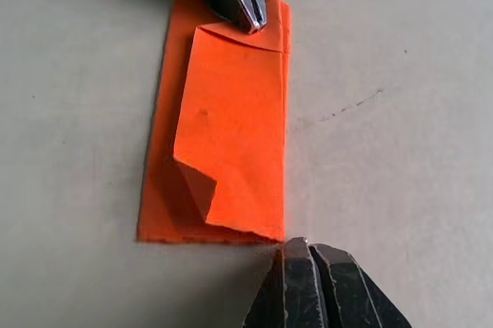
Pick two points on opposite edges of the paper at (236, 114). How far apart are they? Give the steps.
Actual size ≈ 4.3 cm
Opposite edges: (155, 112), (285, 116)
Apparent size = √((285 − 155)² + (116 − 112)²) = 130 px
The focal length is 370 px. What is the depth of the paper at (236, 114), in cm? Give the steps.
Depth = focal length × actual size / apparent size = 370 × 4.3 / 130 = 12.2 cm
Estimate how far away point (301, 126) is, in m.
0.129
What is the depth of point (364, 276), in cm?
7.6
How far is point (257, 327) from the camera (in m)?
0.066
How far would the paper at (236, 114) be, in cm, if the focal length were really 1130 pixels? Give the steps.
Depth = focal length × actual size / apparent size = 1130 × 4.3 / 130 = 37.4 cm
